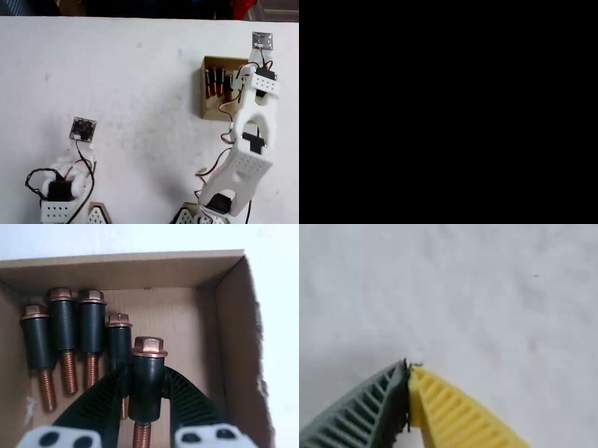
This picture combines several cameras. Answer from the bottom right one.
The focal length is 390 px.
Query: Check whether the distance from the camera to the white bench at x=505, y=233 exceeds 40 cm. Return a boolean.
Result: False
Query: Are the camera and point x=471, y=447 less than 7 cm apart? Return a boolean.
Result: False
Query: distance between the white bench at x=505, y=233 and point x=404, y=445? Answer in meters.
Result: 0.083
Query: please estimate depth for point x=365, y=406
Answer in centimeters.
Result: 10.7
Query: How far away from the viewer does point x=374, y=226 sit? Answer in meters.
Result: 0.145
